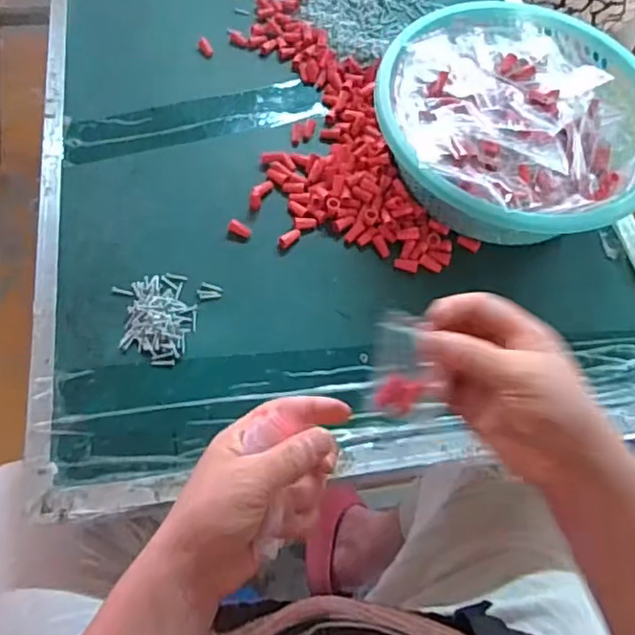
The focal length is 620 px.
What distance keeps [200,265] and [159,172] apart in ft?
0.395

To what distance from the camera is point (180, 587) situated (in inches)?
14.59

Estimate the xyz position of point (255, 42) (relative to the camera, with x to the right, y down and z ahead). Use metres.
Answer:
(-0.076, -0.336, 0.709)

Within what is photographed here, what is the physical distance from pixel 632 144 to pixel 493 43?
169mm

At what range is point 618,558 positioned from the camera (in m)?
0.377

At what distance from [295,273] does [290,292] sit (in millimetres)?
20

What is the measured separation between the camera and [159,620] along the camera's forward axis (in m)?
0.366

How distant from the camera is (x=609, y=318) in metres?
0.615

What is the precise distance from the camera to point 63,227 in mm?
601

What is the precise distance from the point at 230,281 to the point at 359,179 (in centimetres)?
16.9

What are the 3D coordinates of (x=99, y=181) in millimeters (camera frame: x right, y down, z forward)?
(-230, -145, 622)

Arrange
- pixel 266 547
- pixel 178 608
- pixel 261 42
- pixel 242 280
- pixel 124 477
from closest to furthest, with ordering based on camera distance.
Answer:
pixel 178 608 → pixel 266 547 → pixel 124 477 → pixel 242 280 → pixel 261 42

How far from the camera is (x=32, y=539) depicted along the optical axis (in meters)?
0.530

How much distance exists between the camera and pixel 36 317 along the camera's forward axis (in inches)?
22.20

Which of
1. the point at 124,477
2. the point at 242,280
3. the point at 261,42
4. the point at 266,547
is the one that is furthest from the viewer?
the point at 261,42

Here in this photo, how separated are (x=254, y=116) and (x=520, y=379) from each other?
43.1 centimetres

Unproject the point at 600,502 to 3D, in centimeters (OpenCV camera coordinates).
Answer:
(15.3, 9.7, 37.7)

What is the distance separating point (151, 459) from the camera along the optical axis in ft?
1.760

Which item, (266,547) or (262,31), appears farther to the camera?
(262,31)

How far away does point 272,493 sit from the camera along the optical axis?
382mm

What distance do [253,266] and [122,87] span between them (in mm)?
279

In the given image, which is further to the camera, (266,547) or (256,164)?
(256,164)

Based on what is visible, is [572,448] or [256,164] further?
[256,164]
